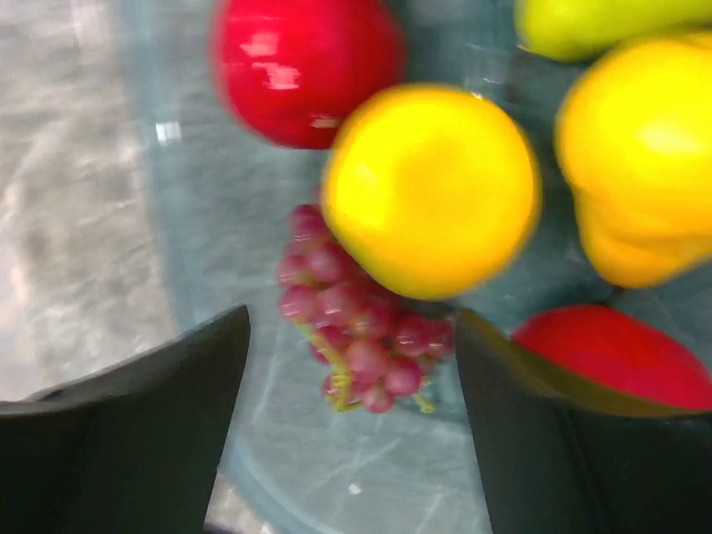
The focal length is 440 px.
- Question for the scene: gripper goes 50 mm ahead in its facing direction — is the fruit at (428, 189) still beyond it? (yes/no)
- no
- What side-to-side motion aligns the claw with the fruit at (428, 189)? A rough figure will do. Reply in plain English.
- About 25 mm right.
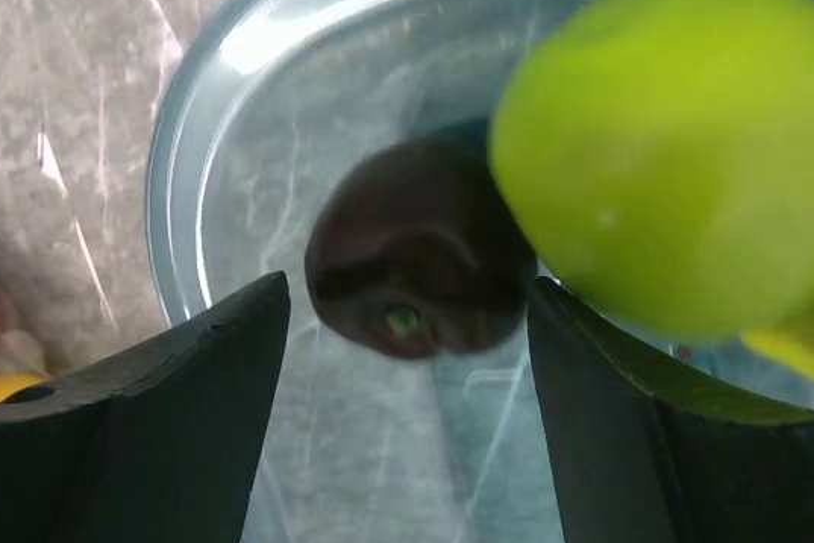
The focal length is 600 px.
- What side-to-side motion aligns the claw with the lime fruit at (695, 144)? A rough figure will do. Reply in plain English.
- About 51 mm right.
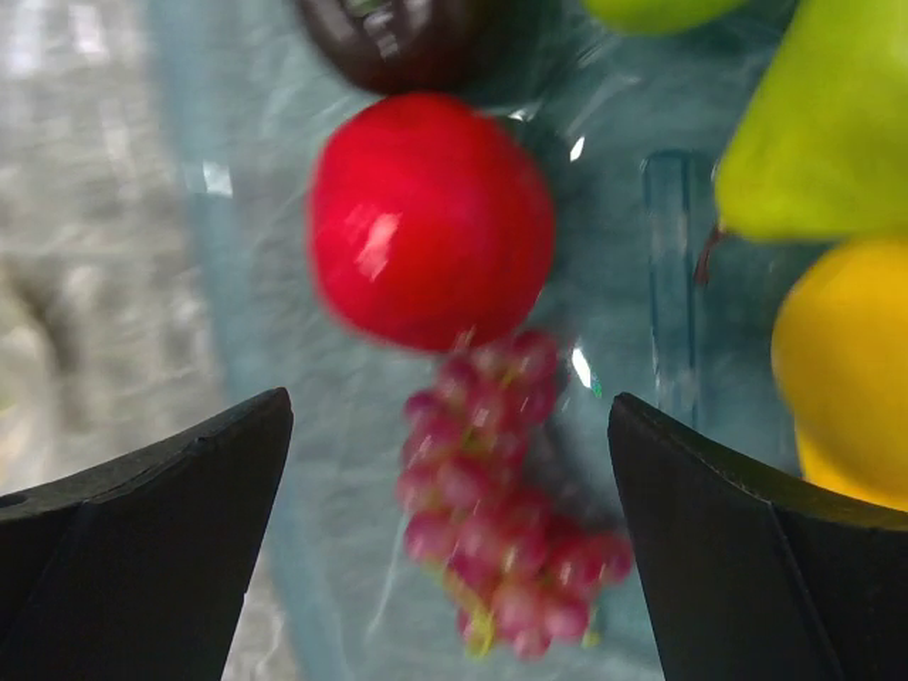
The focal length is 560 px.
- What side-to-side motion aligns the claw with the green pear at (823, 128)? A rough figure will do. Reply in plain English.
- About 83 mm right.
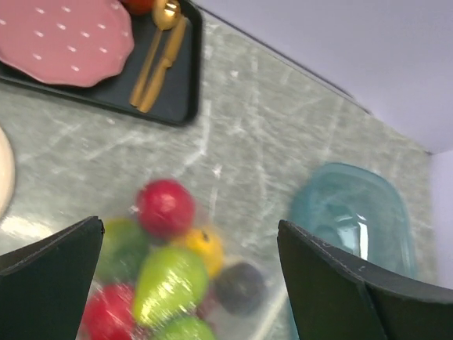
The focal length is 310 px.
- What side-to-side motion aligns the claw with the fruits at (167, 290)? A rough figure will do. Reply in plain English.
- About 28 mm left.
